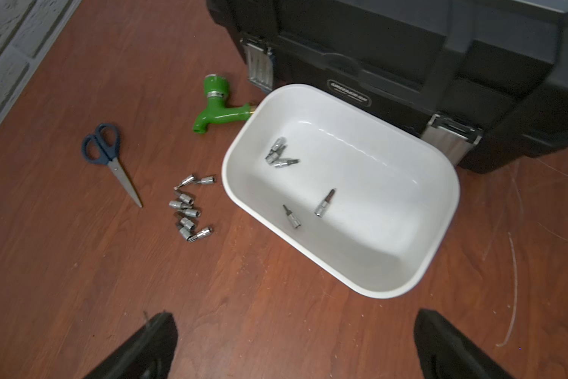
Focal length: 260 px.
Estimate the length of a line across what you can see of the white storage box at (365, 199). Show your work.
Physical size ≈ 24.5 cm
Edge pixels: (248, 121), (437, 247)
Apparent size = √((437 - 248)² + (247 - 121)²) = 227 px
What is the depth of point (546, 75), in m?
0.175
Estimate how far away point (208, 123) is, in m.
0.400
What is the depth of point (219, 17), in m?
0.331
